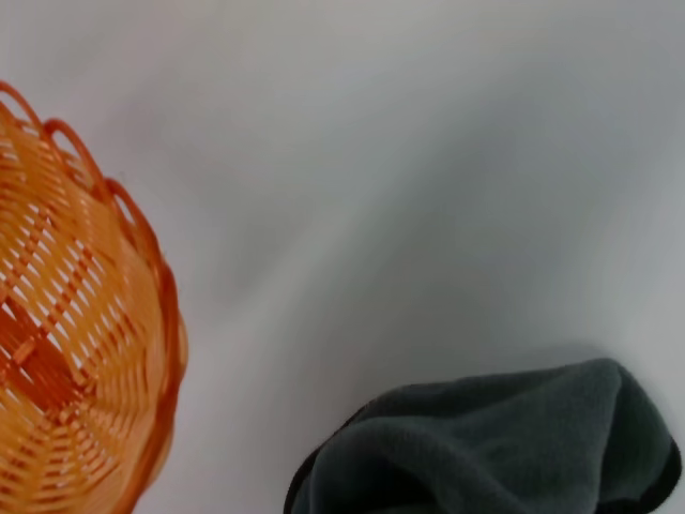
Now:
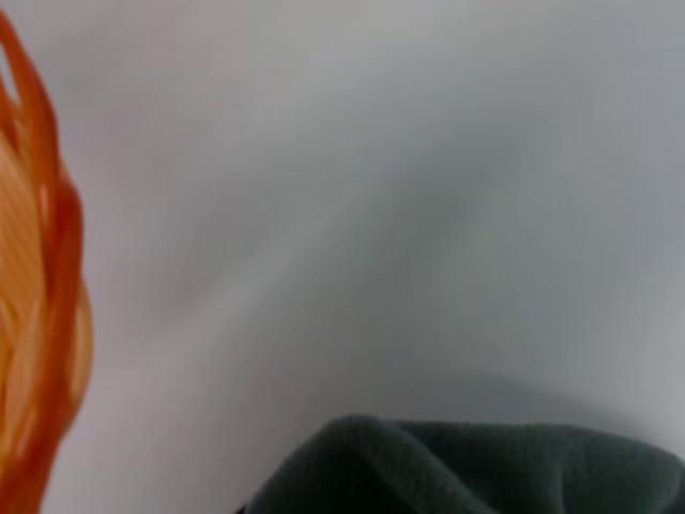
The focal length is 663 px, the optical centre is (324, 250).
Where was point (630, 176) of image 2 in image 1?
[591, 157]
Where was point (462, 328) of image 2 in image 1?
[465, 292]
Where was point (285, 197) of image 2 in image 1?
[320, 207]
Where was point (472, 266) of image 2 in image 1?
[469, 243]
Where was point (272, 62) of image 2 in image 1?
[299, 104]
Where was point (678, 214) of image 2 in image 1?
[632, 184]
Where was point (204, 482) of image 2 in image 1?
[286, 422]
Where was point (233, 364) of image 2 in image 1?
[296, 336]
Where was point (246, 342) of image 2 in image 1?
[304, 319]
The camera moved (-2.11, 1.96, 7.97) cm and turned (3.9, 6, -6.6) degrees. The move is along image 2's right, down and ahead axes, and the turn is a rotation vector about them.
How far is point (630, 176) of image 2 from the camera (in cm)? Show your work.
In image 1: (591, 157)
Lens distortion: small
With the camera's turn undone = (591, 157) rotated by (-3.9, -6, 6.6) degrees = (518, 231)
Parallax in x = 518 - 630 = -112 px
Pixels from centre = 518 - 324 = 194 px
Depth = (focal length * move right - pixels from centre * move ahead) / parallax = (663 * (-2.11) - 194 * 7.97) / (-112) = (-1398.93 - 1546.18) / (-112) = -2945.11 / (-112) = 26.3 cm
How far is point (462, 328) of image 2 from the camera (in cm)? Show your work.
In image 1: (465, 292)
Lens distortion: small
With the camera's turn undone = (465, 292) rotated by (-3.9, -6, 6.6) degrees = (386, 348)
Parallax in x = 386 - 462 = -76 px
Pixels from centre = 386 - 324 = 62 px
Depth = (focal length * move right - pixels from centre * move ahead) / parallax = (663 * (-2.11) - 62 * 7.97) / (-76) = (-1398.93 - 494.14) / (-76) = -1893.07 / (-76) = 24.9 cm
